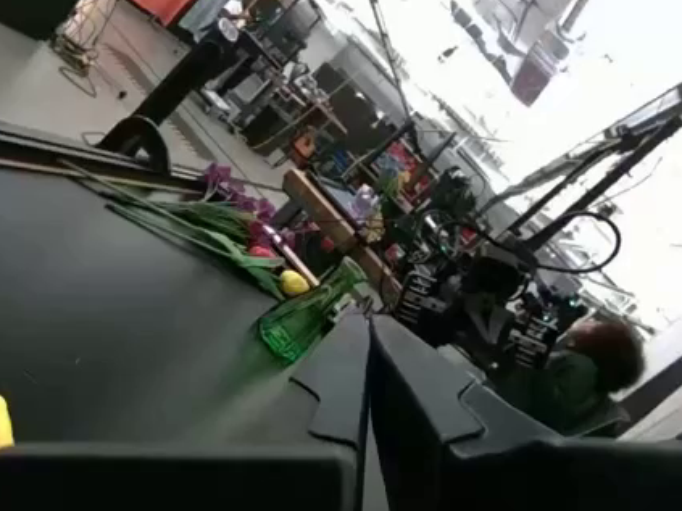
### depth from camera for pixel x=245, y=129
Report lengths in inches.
about 210.6 in

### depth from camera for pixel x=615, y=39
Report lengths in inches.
about 132.1 in

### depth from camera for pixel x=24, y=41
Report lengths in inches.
about 121.2 in

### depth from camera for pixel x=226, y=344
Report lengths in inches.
about 19.9 in

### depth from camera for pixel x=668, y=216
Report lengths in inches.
about 169.0 in

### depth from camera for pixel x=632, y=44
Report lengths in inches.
about 128.1 in

